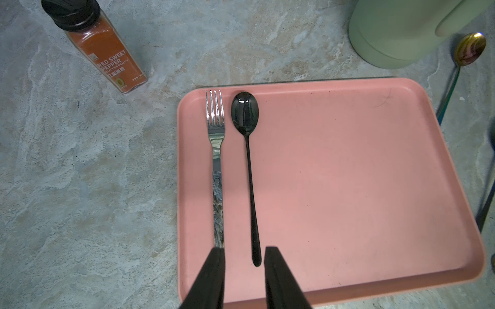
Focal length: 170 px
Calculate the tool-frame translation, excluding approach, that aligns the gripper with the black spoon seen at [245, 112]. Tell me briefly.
Move the gripper 0.1 cm right and 3.0 cm up.
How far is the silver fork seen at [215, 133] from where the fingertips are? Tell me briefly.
I estimate 17.1 cm.
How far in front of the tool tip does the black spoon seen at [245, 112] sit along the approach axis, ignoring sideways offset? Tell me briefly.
It's 17.4 cm.
